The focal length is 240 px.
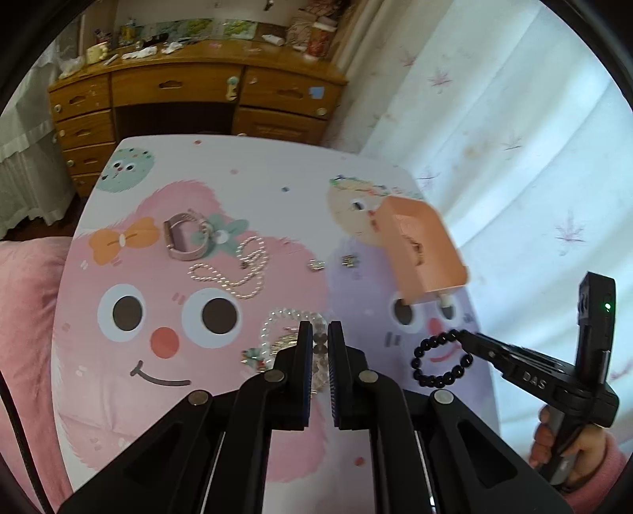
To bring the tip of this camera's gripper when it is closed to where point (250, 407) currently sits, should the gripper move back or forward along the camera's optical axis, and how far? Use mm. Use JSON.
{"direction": "back", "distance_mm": 71}

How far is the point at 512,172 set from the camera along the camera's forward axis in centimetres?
33.7

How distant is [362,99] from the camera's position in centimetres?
59.9

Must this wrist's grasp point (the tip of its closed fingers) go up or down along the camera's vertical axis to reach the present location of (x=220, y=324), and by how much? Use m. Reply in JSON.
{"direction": "down", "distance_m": 0.026}

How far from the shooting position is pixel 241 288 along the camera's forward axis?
27.2cm

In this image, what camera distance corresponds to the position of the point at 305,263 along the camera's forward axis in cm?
31.8

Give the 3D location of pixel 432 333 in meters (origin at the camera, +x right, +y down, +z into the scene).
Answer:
(0.179, 0.100, 0.332)

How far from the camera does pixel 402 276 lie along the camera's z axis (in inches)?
13.51

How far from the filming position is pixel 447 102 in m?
0.41

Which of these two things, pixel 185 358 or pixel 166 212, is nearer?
pixel 185 358

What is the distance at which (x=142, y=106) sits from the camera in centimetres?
55.9

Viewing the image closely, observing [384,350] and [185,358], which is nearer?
[185,358]

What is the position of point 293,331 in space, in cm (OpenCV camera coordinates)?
(-2.4, 7.2, 26.9)

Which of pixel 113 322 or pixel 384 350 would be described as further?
pixel 384 350

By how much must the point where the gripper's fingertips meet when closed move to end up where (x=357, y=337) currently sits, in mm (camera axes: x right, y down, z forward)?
(52, 52, 160)

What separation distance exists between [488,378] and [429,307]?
196 mm

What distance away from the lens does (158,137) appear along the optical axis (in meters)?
0.34

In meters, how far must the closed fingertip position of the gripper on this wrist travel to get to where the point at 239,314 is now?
0.15

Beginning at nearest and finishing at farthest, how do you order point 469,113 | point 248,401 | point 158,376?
point 248,401, point 158,376, point 469,113

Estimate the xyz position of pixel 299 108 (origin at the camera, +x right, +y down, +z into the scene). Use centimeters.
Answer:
(-5.6, -55.6, 72.1)

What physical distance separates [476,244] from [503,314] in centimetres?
14.0

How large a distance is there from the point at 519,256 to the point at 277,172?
1.409 feet

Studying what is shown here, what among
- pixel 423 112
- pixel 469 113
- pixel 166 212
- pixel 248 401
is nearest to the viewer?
pixel 248 401

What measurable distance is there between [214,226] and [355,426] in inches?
11.62

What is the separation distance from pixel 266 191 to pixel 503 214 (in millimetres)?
398

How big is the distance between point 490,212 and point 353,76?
63.7 centimetres

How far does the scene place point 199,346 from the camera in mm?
225
